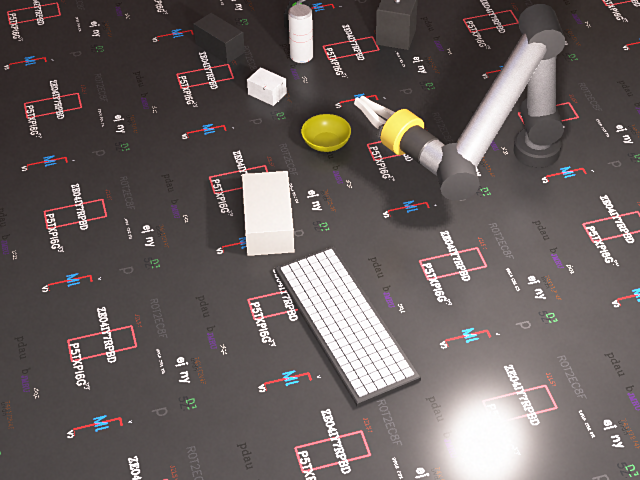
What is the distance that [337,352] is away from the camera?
2276 millimetres

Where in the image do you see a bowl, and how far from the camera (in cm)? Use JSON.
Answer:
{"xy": [326, 132], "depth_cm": 269.3}

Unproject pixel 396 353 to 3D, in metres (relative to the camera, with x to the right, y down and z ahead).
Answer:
(0.141, 0.209, 2.276)

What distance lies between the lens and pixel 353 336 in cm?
230.0

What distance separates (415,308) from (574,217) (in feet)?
1.342

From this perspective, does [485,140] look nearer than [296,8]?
Yes

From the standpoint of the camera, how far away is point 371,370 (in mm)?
2248

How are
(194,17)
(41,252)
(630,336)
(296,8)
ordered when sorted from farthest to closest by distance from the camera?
(194,17), (296,8), (41,252), (630,336)

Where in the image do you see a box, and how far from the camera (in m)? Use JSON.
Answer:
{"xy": [219, 38], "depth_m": 2.826}

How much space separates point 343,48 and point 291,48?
0.436 ft

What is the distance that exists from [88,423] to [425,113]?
3.395 ft

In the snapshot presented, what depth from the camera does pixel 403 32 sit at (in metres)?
2.848

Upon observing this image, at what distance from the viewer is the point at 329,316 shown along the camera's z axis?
2.337m

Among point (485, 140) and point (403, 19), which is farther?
point (403, 19)

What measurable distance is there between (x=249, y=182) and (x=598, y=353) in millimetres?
766

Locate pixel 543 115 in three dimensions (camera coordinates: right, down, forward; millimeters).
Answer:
(457, -255, 2530)

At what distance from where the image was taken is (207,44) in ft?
9.423

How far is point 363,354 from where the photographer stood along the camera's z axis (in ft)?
7.454

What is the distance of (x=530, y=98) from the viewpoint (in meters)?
2.513
